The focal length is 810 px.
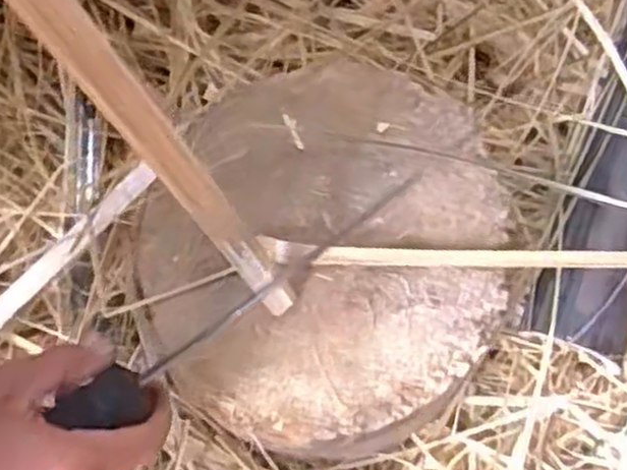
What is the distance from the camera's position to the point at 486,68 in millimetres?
756

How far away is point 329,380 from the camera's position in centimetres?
49.3

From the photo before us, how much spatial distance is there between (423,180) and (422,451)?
0.231 meters

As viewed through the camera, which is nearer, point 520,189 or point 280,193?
point 280,193

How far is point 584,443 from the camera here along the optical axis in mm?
644

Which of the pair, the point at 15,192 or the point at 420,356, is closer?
the point at 420,356

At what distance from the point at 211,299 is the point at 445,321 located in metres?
0.148

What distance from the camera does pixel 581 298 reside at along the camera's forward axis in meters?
0.622

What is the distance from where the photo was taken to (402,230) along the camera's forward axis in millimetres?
510

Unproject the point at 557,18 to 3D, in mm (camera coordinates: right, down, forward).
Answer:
(225, -199, 752)

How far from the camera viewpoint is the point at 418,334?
1.606 feet

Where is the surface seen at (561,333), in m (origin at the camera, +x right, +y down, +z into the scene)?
(0.192, 0.076, 0.627)

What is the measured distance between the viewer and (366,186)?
1.717 ft

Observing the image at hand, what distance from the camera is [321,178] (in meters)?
0.528

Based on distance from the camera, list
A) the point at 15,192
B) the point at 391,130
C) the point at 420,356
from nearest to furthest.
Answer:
the point at 420,356 → the point at 391,130 → the point at 15,192

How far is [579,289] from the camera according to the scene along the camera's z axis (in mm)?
622

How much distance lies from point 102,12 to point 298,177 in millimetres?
321

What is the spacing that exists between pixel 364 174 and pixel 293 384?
5.58 inches

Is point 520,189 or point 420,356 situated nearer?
point 420,356

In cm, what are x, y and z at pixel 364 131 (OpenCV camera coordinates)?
(3.4, -6.8, 53.8)

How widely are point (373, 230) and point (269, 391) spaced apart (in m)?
0.120

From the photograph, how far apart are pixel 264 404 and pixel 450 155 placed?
198 millimetres

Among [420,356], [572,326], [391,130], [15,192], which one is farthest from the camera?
[15,192]
